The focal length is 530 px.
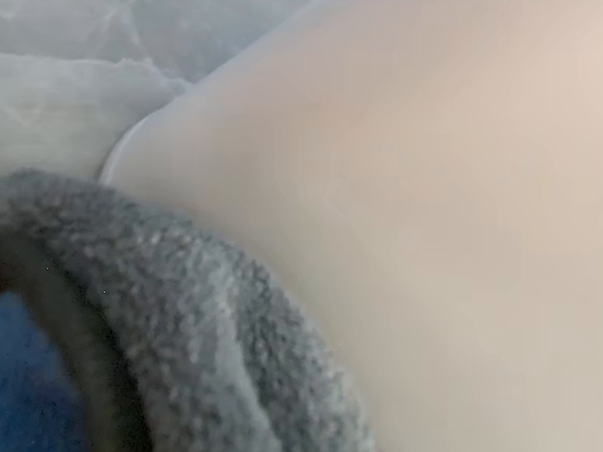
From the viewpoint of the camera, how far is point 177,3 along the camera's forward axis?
0.202m

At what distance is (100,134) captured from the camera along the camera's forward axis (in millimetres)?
172

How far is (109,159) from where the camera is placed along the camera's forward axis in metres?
0.166

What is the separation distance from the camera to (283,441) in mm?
70

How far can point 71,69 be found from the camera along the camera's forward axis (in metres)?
0.169
